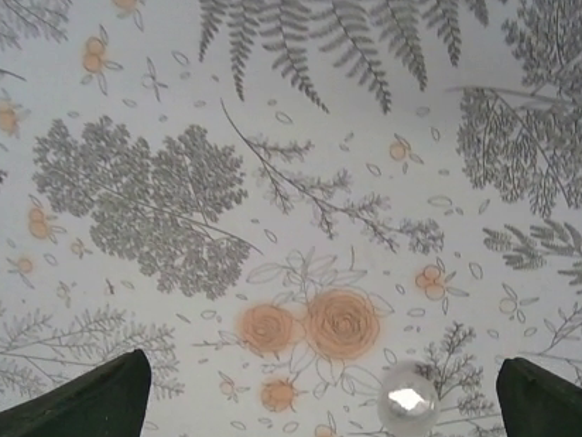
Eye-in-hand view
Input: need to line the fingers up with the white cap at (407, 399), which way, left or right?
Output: right
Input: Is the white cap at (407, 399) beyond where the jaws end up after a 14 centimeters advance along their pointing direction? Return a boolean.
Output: False
